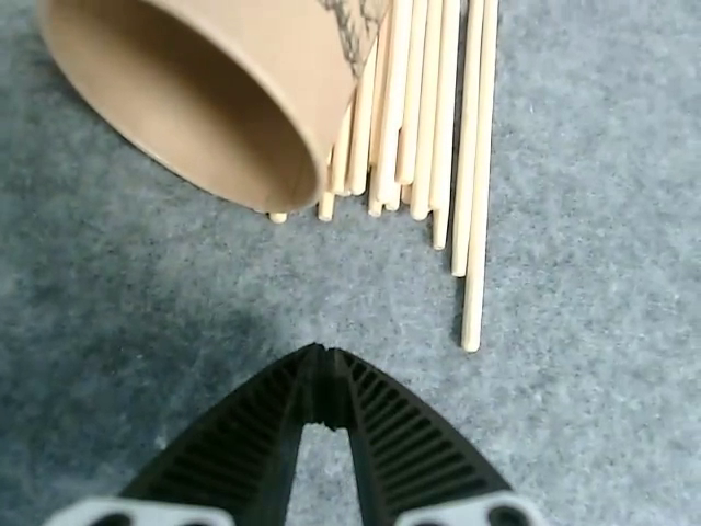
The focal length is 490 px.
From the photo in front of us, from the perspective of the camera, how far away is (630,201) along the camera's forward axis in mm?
181

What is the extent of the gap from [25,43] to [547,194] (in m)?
0.180

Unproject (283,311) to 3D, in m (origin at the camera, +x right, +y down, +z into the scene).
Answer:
(-0.024, 0.014, 0.148)

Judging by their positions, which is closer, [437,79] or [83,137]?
[83,137]

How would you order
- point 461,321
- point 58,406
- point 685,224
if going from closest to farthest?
1. point 58,406
2. point 461,321
3. point 685,224

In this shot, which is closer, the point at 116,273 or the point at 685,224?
the point at 116,273

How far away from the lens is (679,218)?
18.2 cm

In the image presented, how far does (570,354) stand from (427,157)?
79mm

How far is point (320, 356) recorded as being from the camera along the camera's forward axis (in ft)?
0.395

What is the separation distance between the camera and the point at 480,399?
0.496 feet

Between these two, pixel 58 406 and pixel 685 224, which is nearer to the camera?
pixel 58 406

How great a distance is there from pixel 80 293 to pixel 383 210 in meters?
0.093

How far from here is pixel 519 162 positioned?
0.583ft

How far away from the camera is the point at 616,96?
0.637 feet

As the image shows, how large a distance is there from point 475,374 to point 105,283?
11.3 centimetres

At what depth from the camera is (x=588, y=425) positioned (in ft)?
0.507

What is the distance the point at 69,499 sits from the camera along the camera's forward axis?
12.6 centimetres

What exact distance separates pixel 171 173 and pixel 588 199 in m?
0.142

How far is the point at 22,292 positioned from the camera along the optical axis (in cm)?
13.7

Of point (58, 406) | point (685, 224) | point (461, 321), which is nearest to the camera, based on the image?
point (58, 406)

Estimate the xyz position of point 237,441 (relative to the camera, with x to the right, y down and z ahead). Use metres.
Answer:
(-0.023, 0.032, 0.089)

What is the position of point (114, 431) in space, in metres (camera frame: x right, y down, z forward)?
(-0.066, 0.044, 0.132)
